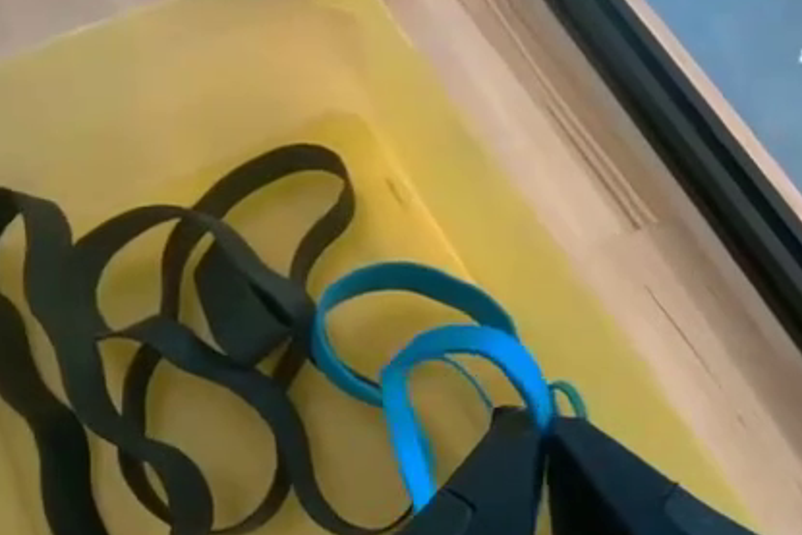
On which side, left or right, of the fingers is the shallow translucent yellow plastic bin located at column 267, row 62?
I'd say left.
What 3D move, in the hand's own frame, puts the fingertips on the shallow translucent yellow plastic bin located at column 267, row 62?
Go 10.6 cm to the left, 6.8 cm up and 19.7 cm forward.
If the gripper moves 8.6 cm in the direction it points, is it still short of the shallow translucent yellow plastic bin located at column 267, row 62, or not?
yep
